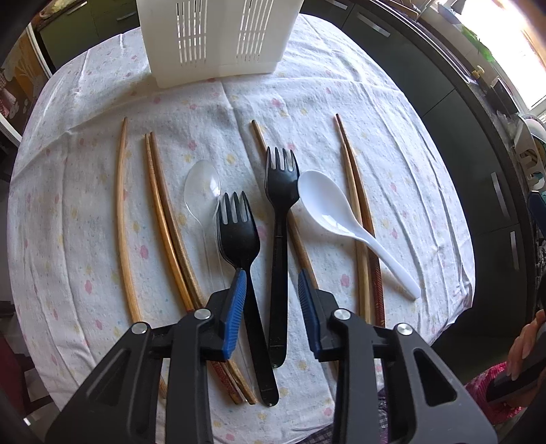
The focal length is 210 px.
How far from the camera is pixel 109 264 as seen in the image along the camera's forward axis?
0.120 meters

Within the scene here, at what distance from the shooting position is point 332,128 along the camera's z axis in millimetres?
189

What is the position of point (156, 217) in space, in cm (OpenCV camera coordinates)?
(-8.4, -0.5, 13.7)

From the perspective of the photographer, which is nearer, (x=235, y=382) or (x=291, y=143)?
(x=235, y=382)

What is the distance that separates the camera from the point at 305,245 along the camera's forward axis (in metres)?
0.155

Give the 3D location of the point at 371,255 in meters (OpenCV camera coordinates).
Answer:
(0.085, 0.027, 0.163)

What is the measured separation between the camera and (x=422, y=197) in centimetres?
19.7

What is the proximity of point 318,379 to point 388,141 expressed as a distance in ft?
0.830

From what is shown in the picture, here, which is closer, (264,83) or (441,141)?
(264,83)

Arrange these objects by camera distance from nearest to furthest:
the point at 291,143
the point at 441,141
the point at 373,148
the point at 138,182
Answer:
the point at 138,182 → the point at 291,143 → the point at 373,148 → the point at 441,141

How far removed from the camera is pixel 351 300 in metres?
0.152

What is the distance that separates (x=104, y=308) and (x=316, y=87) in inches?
11.57

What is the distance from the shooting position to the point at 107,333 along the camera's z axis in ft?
0.350

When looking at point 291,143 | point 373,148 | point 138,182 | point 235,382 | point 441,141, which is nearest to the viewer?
point 235,382

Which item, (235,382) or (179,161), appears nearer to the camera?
(235,382)

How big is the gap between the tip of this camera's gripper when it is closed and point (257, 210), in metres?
0.051

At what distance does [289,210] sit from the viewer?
0.155m

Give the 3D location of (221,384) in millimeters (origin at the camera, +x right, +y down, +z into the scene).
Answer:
(-36, 118, 118)

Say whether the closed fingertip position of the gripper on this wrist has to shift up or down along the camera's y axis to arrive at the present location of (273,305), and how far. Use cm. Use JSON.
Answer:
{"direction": "down", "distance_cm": 2.1}

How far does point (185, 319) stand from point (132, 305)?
0.078m

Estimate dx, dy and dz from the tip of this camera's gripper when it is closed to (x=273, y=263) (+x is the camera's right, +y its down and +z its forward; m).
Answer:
(0.002, -0.007, 0.013)

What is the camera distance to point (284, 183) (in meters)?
0.148

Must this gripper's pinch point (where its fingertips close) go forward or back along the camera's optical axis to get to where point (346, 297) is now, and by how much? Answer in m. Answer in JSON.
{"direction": "forward", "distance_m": 0.021}

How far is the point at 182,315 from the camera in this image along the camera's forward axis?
12.6 centimetres

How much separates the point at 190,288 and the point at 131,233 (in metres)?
0.060

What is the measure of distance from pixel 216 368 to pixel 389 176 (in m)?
0.232

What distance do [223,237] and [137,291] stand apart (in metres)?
0.076
